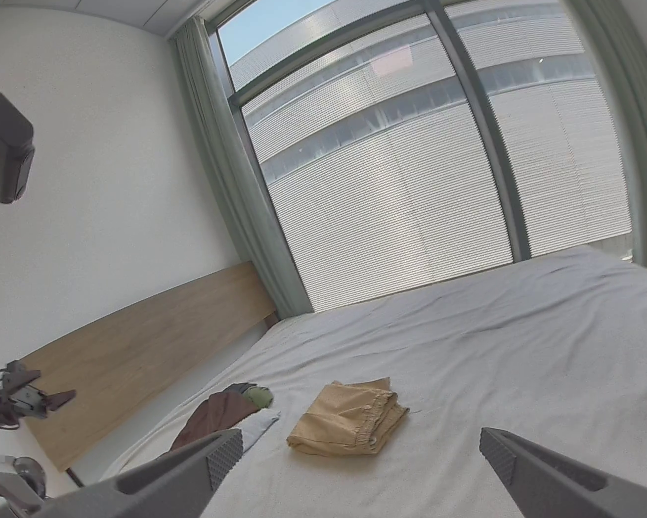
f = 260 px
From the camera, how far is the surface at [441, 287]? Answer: ~121.2 centimetres
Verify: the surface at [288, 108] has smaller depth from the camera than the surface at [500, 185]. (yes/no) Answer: no
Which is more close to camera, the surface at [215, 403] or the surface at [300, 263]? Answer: the surface at [215, 403]
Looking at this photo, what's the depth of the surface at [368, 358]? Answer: ~78.7 centimetres
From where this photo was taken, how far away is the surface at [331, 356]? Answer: ~90.9 centimetres
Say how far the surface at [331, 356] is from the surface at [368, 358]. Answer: ~17.4 centimetres
